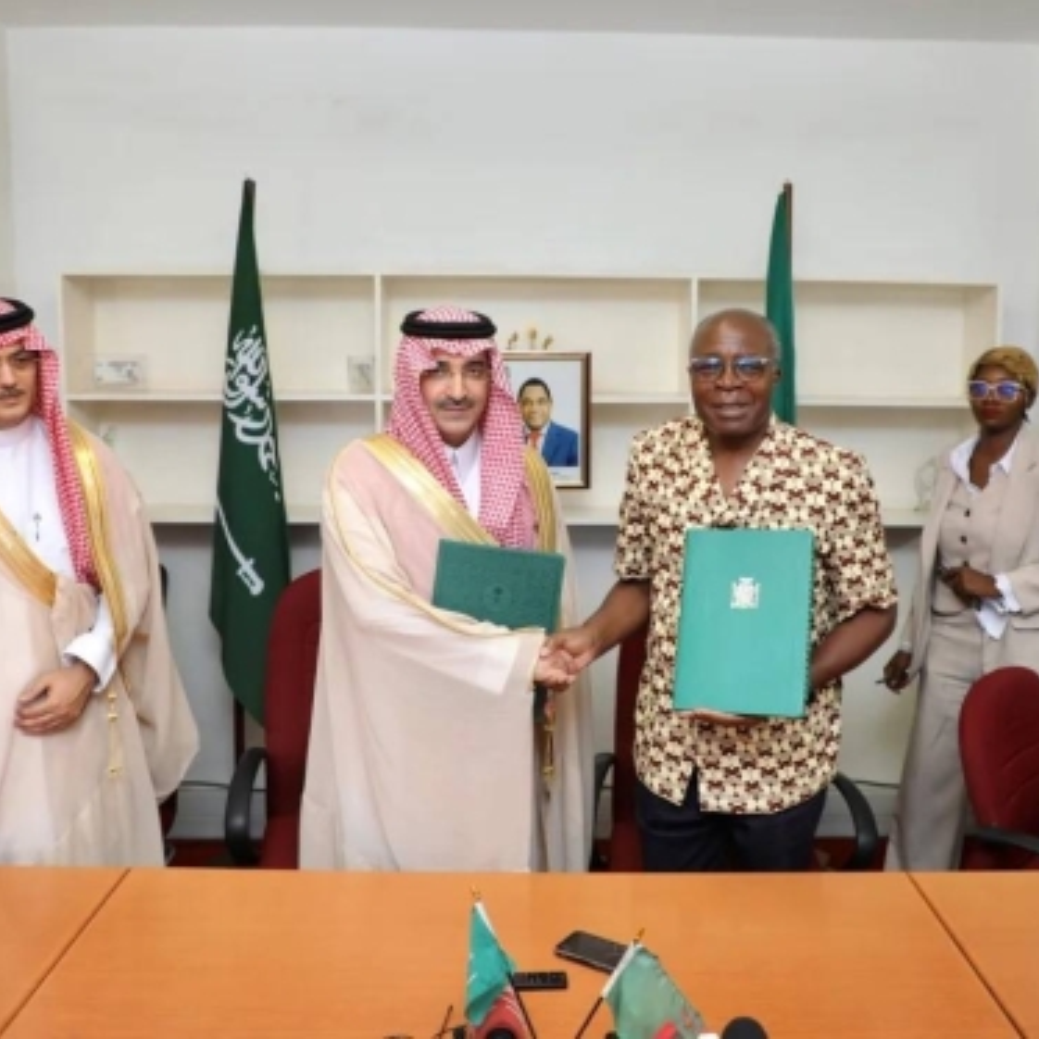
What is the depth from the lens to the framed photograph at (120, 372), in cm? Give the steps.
Opposite edges: (93, 372), (146, 372)
True span across the line of sight ≈ 19.5 cm
Apparent span = 146 − 93 = 53 px
Focal length ≈ 1020 px
Depth = focal length × true span ÷ apparent span = 1020 × 19.5 ÷ 53 = 375.3 cm
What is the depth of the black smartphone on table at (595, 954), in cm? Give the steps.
Opposite edges: (560, 940), (620, 961)
True span across the line of sight ≈ 9.0 cm
Apparent span = √((620 − 560)² + (961 − 940)²) = 64 px
Depth = focal length × true span ÷ apparent span = 1020 × 9.0 ÷ 64 = 143.4 cm
